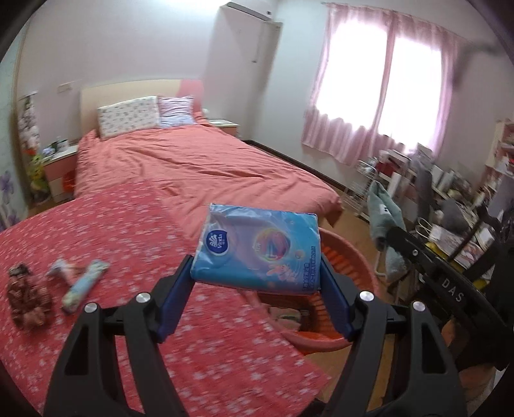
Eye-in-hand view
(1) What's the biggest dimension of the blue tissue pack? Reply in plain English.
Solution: The maximum extent of the blue tissue pack is roughly 6.9 cm.
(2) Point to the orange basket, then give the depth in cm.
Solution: (353, 257), 38.3 cm
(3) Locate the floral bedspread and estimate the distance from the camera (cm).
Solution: (135, 231), 31.1 cm
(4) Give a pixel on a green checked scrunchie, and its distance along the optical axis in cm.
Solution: The camera can't see the green checked scrunchie from here.
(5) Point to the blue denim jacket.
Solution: I'd need a view that shows the blue denim jacket, and this one doesn't.
